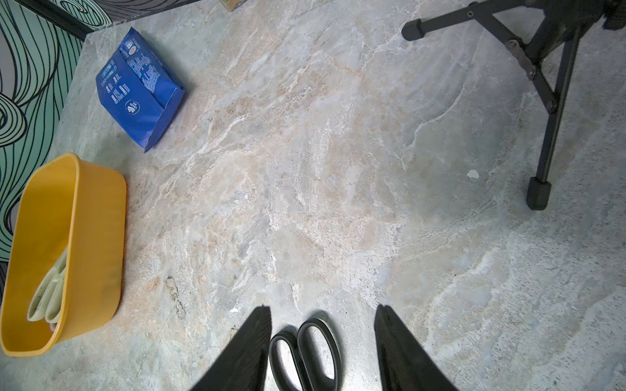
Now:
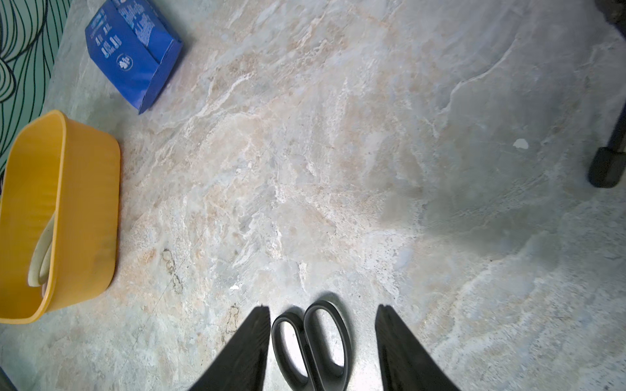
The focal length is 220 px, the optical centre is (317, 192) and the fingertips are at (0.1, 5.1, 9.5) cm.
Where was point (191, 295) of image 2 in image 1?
[193, 319]
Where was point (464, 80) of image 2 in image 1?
[425, 121]
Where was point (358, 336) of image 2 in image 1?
[346, 350]
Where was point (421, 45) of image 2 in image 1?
[389, 91]
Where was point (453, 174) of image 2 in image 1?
[420, 201]
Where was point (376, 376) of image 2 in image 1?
[363, 386]
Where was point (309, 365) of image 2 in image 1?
[304, 379]
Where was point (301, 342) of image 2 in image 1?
[295, 358]
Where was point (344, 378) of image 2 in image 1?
[335, 389]
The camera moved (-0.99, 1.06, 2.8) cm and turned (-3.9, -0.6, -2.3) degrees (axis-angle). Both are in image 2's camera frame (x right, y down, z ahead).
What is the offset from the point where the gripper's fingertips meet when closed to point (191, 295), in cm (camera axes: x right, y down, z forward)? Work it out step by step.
In image 1: (193, 319)
Lens distortion: small
Without the rotation = (193, 319) rotated by (3.9, 0.6, 2.3) degrees = (196, 294)
Shift in x = 196 - 191 = 5 px, too small to triangulate
Depth ~ 24.7 cm
Right of the camera ~ -14.2 cm
Down from the camera ~ 10.7 cm
From the fingertips = (right, down, depth) - fingertips = (-14.2, 10.7, 24.7) - (0.1, 5.1, 9.5) = (-14.3, 5.6, 15.2) cm
Between the fingers? no
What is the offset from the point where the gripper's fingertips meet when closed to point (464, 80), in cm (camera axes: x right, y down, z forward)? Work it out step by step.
In image 1: (425, 121)
Lens distortion: small
Without the rotation = (425, 121) rotated by (3.9, 0.6, 2.3) degrees = (434, 108)
Shift in x = 434 - 464 = -30 px
Pixels from centre = 434 - 317 = 117 px
Depth = (focal length * move right - pixels from centre * move ahead) / shift = (220 * (-0.99) - 117 * 2.8) / (-30) = (-217.8 - 327.6) / (-30) = -545.4 / (-30) = 18.2 cm
Right of the camera ~ 12.2 cm
Down from the camera ~ -8.7 cm
From the fingertips = (right, down, depth) - fingertips = (12.2, -8.7, 18.2) - (0.1, 5.1, 9.5) = (12.1, -13.8, 8.7) cm
Between the fingers? no
